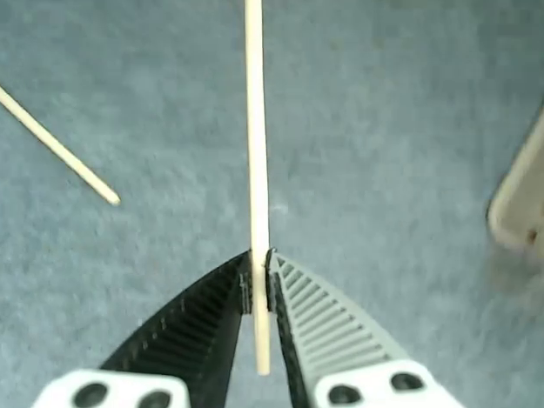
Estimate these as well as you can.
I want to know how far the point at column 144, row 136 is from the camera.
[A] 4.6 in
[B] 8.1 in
B
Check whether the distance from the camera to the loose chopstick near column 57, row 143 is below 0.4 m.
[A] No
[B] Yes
B
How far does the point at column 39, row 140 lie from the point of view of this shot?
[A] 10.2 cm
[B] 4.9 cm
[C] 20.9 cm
C
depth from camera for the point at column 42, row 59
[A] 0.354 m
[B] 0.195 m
B
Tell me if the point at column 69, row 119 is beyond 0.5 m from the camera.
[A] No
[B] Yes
A
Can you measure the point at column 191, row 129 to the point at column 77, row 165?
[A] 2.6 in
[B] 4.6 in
A
